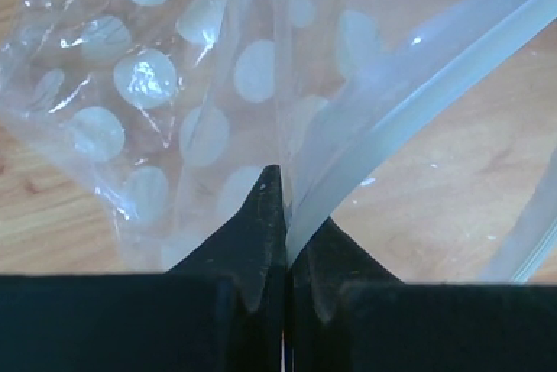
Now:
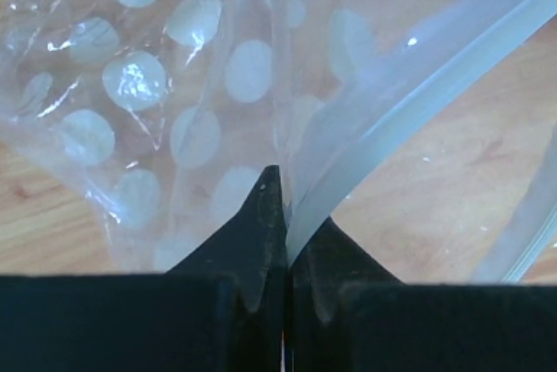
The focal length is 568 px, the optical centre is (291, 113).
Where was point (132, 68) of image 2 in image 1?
[143, 66]
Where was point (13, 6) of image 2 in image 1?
[28, 3]
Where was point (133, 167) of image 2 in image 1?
[142, 164]
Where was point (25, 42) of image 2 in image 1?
[38, 39]
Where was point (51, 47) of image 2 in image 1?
[64, 43]
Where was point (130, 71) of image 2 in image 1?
[141, 69]
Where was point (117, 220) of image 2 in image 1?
[126, 217]
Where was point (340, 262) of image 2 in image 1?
on the gripper
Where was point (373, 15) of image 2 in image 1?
[385, 20]
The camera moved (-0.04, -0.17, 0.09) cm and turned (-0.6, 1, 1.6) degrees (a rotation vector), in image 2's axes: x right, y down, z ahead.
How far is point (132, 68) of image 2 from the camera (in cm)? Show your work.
Same point in image 1: (143, 66)
Lens distortion: small
Without the rotation = (143, 66) rotated by (0.6, -1, -1.6) degrees = (131, 64)
Disparity in y = 64 - 68 = -4 px, too small to triangulate
Depth: about 29.8 cm
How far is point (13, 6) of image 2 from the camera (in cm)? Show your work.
Same point in image 1: (28, 3)
Lens distortion: small
Without the rotation = (28, 3) rotated by (0.6, -1, -1.6) degrees = (12, 3)
Disparity in y = 3 - 6 = -3 px, too small to triangulate
Depth: about 29.4 cm
